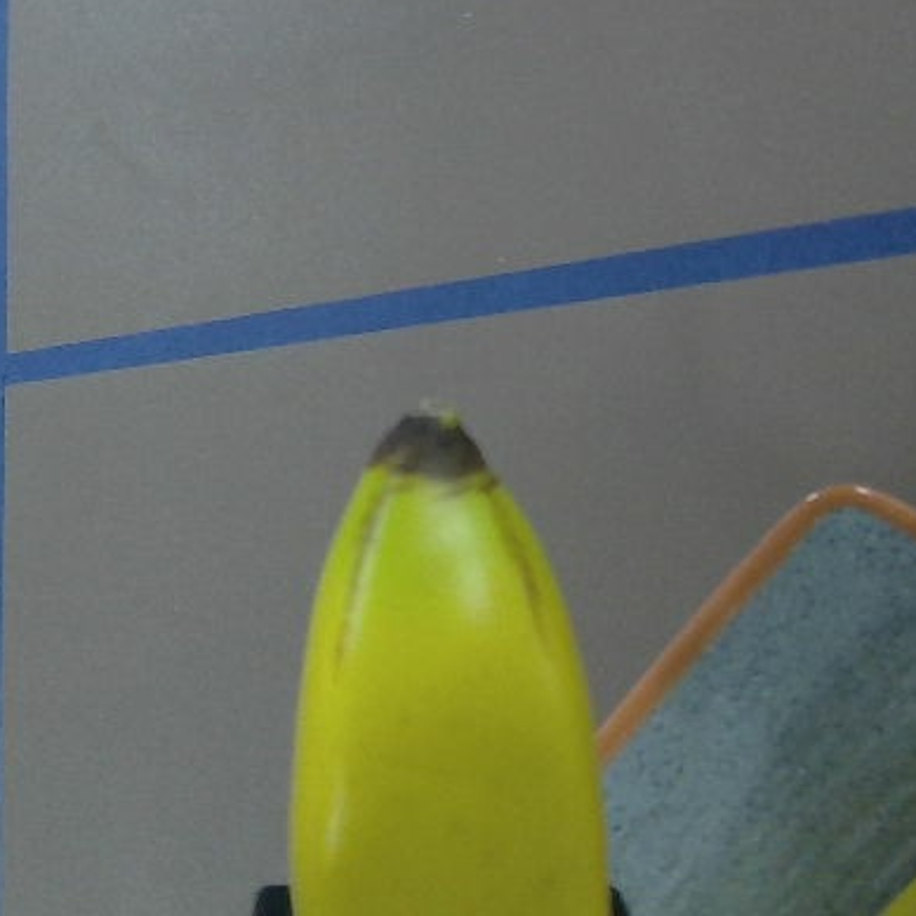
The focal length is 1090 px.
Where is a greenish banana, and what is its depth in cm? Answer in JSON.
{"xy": [448, 799], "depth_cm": 12.4}
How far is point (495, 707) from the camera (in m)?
0.127
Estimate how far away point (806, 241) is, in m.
0.242
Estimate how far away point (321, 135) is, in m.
0.305
